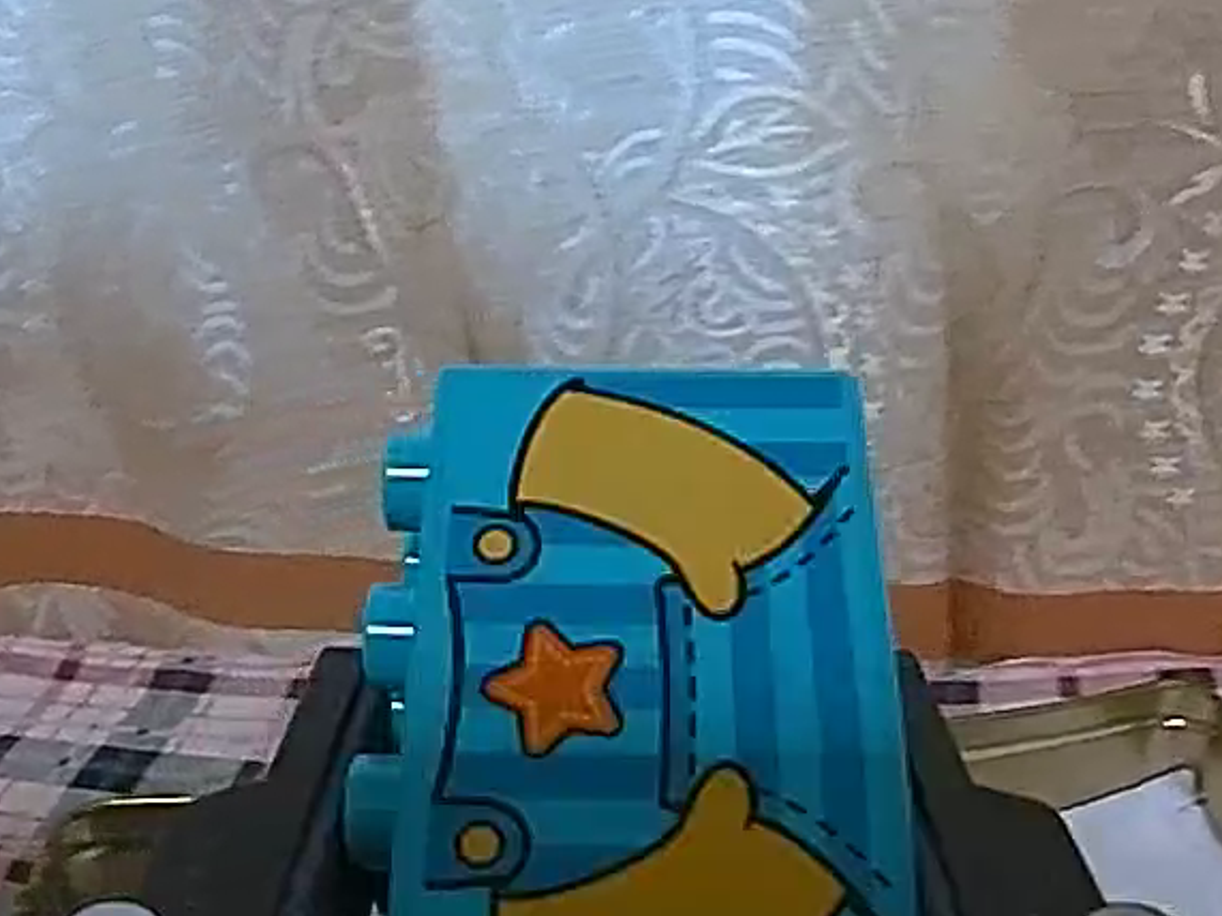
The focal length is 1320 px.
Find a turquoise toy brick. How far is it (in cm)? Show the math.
Position in the image: (634, 827)
Endpoints: (396, 736), (902, 736)
Apparent size = 902 - 396 = 506 px
True size ≈ 3.8 cm
Distance from the camera = focal length · true size / apparent size = 1320 · 3.8 / 506 = 9.9 cm
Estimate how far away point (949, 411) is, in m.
0.411
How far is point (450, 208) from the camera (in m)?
0.402
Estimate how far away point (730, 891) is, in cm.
8.8
